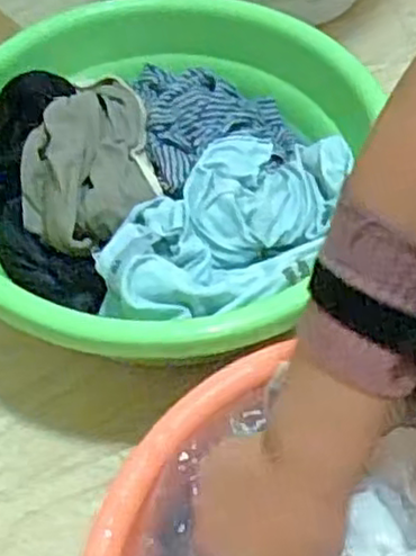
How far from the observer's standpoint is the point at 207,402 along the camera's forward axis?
1.572 feet

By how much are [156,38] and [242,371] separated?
0.351 m

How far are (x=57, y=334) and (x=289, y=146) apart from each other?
28.6cm

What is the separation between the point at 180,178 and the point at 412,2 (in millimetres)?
449

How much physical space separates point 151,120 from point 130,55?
0.109 meters

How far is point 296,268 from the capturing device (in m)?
0.571

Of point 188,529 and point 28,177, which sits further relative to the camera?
point 28,177

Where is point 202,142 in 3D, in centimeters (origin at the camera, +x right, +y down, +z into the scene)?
(-0.4, -11.0, 61.5)

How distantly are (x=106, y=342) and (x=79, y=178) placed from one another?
0.497ft

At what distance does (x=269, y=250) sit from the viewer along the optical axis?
1.939 ft

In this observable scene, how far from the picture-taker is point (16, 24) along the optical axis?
88.6 centimetres

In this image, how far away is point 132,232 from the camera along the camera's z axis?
0.563m

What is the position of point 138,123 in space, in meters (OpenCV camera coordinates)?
(-0.057, -0.127, 0.625)

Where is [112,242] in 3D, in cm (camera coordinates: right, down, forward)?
(-6.9, -2.6, 55.9)

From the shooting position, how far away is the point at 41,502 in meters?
0.568

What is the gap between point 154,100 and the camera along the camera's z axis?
2.128 feet

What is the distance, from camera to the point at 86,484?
576mm

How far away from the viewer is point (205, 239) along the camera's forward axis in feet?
1.907

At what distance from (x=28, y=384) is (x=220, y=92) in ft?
0.964
